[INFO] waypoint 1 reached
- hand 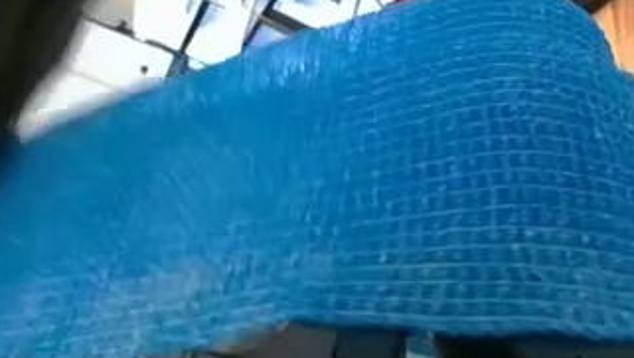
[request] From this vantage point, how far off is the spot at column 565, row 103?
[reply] roughly 3.7 in
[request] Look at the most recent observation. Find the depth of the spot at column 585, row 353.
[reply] roughly 2.4 in
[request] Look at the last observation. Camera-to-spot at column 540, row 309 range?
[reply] roughly 2.8 in
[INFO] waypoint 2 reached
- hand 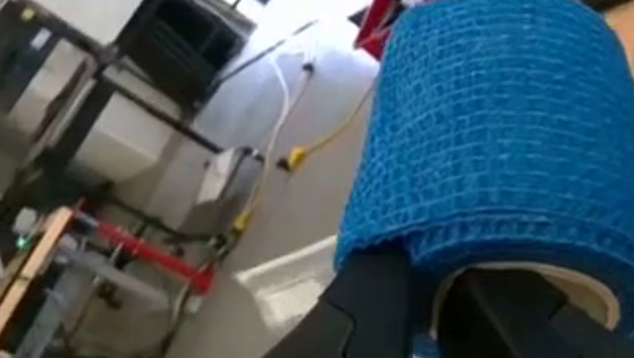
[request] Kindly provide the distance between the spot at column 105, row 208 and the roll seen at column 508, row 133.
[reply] roughly 160.9 in
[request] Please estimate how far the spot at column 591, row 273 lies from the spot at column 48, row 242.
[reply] roughly 119.4 in
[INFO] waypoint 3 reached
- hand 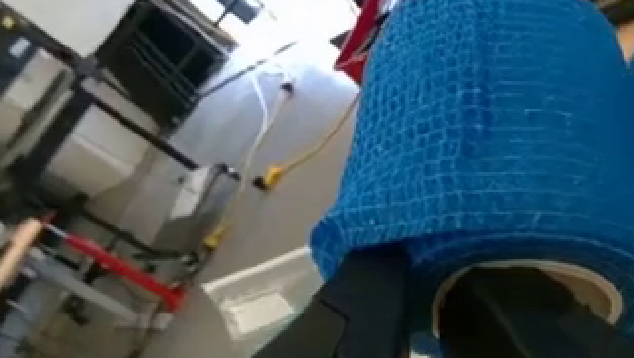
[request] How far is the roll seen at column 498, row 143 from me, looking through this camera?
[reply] roughly 3.4 in
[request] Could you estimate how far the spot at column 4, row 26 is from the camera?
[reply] roughly 121.2 in
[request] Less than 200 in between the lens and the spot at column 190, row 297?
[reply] yes
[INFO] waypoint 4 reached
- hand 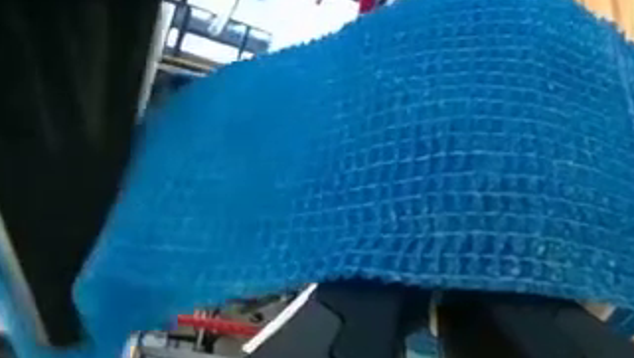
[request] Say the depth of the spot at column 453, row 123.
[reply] roughly 3.5 in
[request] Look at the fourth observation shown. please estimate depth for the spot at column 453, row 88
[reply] roughly 3.6 in
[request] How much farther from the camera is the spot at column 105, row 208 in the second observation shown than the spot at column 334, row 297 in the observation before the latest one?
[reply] 153.0 in
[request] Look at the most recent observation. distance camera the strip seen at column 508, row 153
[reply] roughly 3.4 in
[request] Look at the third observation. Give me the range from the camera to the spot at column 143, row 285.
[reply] roughly 128.6 in
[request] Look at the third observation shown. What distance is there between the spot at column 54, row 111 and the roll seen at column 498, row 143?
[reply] roughly 131.3 in
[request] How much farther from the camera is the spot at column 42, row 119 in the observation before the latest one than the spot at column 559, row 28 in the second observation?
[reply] 119.3 in
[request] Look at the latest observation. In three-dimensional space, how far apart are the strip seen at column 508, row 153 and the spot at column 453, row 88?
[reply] roughly 0.5 in
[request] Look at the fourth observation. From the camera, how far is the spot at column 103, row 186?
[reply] roughly 5.2 in
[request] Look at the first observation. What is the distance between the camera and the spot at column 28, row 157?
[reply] roughly 5.1 in
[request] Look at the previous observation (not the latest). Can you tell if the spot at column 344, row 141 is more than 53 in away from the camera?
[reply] yes
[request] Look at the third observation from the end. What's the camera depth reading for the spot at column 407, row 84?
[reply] roughly 4.1 in
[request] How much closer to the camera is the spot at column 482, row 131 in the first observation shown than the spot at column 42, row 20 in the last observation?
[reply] 1.4 in
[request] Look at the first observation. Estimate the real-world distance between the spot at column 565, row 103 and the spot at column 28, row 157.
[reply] roughly 4.0 in
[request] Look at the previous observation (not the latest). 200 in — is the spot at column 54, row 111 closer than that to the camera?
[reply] yes
